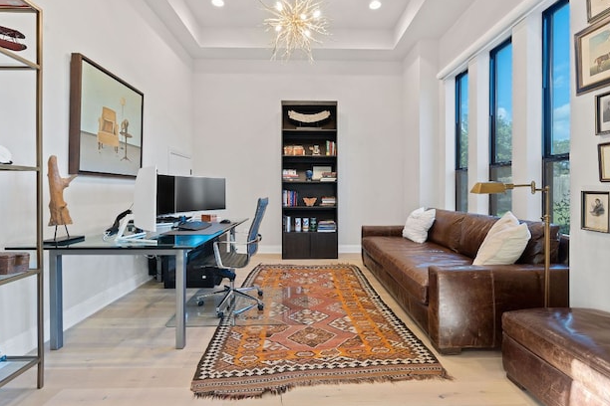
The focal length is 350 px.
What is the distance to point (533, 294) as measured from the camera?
2179 mm

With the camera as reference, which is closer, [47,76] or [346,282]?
[47,76]

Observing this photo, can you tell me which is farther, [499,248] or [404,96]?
[404,96]

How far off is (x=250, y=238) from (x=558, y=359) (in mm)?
2283

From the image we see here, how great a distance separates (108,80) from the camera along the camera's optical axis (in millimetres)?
3227

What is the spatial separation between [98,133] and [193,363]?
216cm

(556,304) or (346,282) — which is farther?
(346,282)

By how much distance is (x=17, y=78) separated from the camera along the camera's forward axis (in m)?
2.27

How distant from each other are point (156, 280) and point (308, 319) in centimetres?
217

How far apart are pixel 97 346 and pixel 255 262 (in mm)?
2837

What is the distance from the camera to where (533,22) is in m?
3.10

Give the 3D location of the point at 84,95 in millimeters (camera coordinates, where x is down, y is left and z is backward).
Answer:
(-875, 1787, -2894)

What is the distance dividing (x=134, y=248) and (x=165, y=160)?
104 inches

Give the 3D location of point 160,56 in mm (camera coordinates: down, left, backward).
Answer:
(-1847, 1809, -4483)

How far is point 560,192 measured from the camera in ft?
9.73

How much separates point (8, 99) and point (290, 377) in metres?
2.39

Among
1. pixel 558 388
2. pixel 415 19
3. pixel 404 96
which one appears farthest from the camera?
pixel 404 96

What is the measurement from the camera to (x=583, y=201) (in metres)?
2.02

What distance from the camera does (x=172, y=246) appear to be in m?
2.29

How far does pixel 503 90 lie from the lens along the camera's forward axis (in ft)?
12.6

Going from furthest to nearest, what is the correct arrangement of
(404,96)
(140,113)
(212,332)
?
(404,96)
(140,113)
(212,332)

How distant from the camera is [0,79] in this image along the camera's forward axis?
2.15 m

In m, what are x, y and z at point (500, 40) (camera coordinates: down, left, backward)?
(-1.66, -2.00, -3.58)
